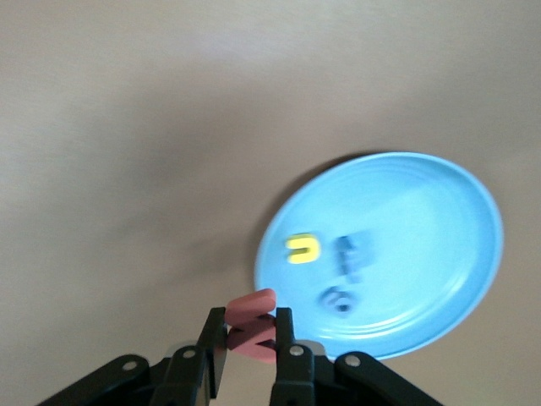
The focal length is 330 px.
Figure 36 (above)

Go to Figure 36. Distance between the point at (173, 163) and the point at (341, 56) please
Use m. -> 0.140
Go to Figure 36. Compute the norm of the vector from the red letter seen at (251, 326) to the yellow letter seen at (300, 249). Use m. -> 0.130
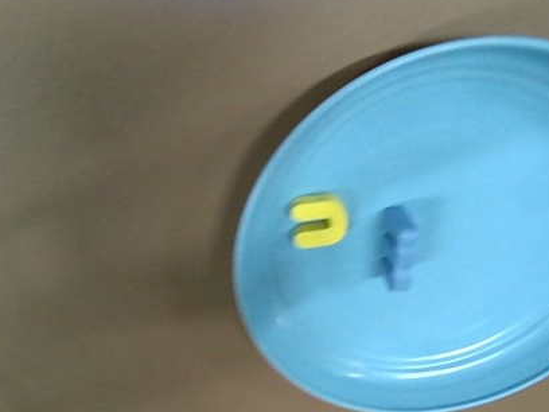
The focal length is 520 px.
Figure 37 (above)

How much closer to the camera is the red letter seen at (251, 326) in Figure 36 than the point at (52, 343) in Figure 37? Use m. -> 0.128
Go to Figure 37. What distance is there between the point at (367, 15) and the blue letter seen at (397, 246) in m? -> 0.100
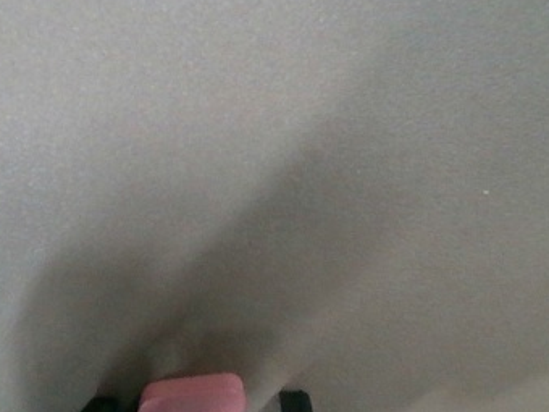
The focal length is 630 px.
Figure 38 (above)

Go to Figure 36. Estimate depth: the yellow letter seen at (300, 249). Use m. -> 0.270
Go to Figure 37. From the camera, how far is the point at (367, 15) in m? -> 0.204
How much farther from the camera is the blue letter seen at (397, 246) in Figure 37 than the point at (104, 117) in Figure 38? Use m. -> 0.105
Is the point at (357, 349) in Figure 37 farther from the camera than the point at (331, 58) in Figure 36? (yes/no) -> Yes
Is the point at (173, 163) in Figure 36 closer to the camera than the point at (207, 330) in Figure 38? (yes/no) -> No
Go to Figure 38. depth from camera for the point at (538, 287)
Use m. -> 0.155
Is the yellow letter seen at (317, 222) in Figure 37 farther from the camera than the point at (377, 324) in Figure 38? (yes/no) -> Yes
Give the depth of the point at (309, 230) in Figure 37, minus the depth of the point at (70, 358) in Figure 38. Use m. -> 0.088
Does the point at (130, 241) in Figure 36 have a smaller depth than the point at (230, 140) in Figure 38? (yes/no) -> No
